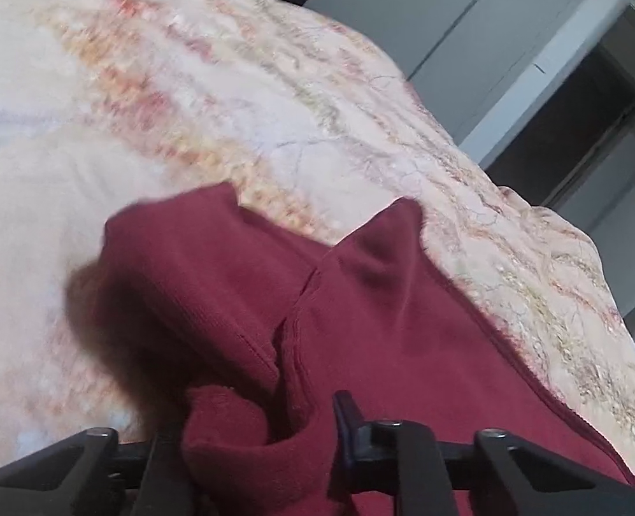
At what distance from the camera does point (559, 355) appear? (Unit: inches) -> 18.6
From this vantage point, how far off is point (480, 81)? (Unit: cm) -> 253.3
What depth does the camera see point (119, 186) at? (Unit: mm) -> 199
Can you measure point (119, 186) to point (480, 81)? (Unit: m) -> 2.744
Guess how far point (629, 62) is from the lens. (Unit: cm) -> 305.5
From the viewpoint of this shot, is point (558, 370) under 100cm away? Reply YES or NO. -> YES
